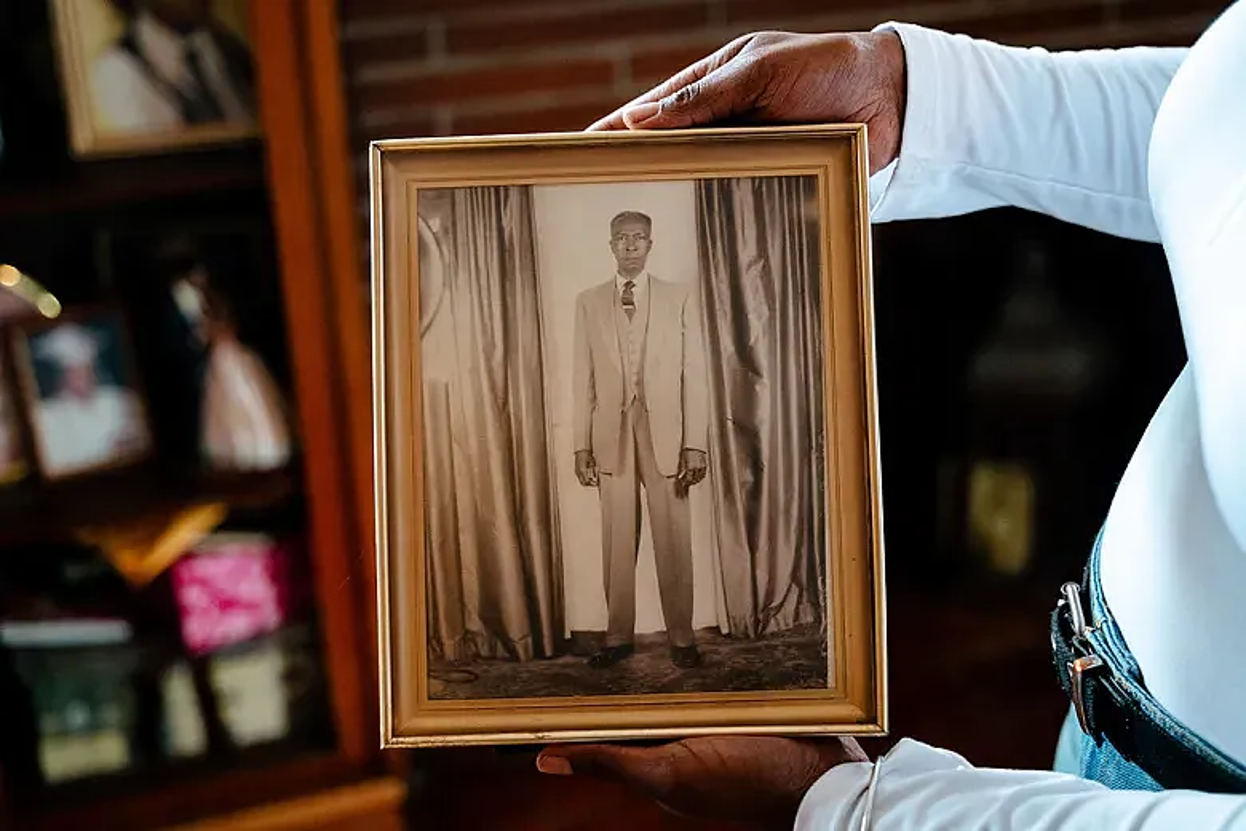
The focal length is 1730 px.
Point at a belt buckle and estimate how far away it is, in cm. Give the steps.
Location: (1083, 660)
Endpoints: (1074, 584), (1087, 734)
Size in pixels = sqrt((1087 - 1074)**2 + (734 - 584)**2) = 151 px
Actual size ~ 7.5 cm
Depth = focal length * actual size / size in pixels = 1730 * 7.5 / 151 = 85.9 cm
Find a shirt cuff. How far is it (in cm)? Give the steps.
Location: (916, 123)
Endpoints: (896, 218), (927, 29)
Size in pixels = sqrt((927 - 896)**2 + (218 - 29)**2) = 192 px
Actual size ~ 10.4 cm
Depth = focal length * actual size / size in pixels = 1730 * 10.4 / 192 = 93.7 cm
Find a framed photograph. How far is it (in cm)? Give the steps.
Location: (625, 437)
Endpoints: (620, 135), (630, 739)
Size in pixels = sqrt((630 - 620)**2 + (739 - 135)**2) = 604 px
Actual size ~ 29.1 cm
Depth = focal length * actual size / size in pixels = 1730 * 29.1 / 604 = 83.3 cm
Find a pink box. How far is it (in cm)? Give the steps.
Location: (234, 590)
Endpoints: (181, 620), (289, 558)
Size in pixels = sqrt((289 - 181)**2 + (620 - 558)**2) = 125 px
Actual size ~ 11.3 cm
Depth = focal length * actual size / size in pixels = 1730 * 11.3 / 125 = 156.4 cm
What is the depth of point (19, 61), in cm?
141.7
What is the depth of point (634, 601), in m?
0.845
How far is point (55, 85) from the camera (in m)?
1.422
